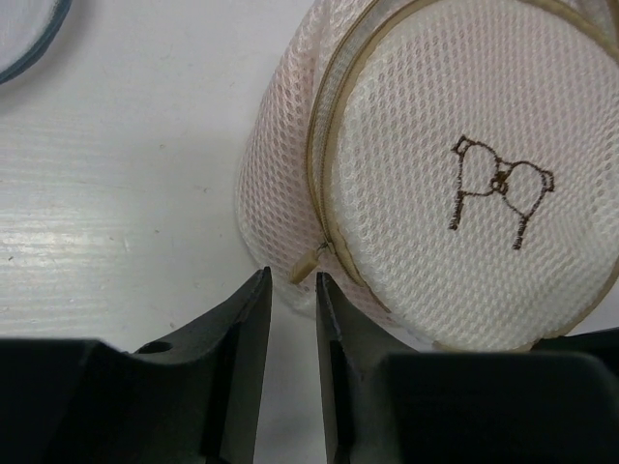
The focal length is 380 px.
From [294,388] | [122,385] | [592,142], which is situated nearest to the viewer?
[122,385]

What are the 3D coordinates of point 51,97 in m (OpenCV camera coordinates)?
(-0.132, -0.071, 0.192)

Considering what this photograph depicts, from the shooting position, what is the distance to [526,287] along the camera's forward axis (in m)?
0.175

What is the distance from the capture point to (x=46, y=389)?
0.102 feet

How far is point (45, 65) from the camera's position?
193 millimetres

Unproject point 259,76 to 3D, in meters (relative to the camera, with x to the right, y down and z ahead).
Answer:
(-0.032, -0.103, 0.247)

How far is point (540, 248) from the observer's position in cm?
17.8

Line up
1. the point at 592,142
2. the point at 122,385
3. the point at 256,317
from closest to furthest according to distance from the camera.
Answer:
the point at 122,385 → the point at 256,317 → the point at 592,142

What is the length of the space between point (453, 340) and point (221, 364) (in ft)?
0.397

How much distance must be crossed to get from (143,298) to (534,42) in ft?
0.723

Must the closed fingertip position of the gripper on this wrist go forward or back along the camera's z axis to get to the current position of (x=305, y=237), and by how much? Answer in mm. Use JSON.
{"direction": "forward", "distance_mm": 33}

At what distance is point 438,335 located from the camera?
0.524 ft

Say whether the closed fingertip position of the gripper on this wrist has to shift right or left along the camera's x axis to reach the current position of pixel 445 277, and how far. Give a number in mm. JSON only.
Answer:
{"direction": "right", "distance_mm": 64}

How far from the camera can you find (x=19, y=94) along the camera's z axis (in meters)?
0.186

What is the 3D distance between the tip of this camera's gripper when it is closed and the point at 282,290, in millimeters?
68

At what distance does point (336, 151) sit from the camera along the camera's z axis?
0.140 metres

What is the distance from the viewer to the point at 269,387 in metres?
0.216

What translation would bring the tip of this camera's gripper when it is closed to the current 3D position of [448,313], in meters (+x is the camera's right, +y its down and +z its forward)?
(0.065, 0.016, 0.010)

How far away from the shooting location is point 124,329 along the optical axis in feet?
0.622

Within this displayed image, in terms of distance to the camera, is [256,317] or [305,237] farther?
[305,237]

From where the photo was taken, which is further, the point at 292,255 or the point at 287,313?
the point at 287,313

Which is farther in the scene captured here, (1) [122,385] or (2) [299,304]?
(2) [299,304]

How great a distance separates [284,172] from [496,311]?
0.373ft

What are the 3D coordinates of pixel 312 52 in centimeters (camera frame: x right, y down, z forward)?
(0.2, -7.2, 14.8)

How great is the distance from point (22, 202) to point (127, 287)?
0.206 feet

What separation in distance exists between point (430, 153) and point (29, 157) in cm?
18.9

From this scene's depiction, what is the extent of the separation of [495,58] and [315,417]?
210 mm
